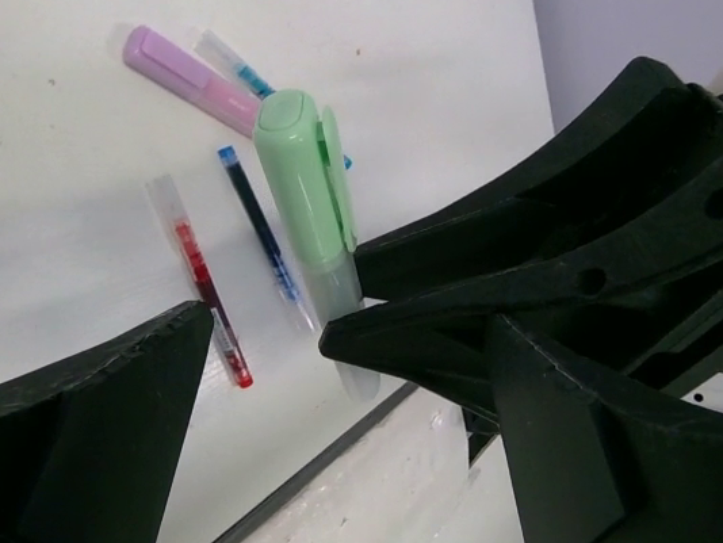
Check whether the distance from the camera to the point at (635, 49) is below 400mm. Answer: no
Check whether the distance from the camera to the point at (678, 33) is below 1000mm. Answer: yes
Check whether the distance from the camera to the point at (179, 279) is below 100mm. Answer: no
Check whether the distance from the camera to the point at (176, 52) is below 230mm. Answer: no
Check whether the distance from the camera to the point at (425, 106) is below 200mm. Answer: no
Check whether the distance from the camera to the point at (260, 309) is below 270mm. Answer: no
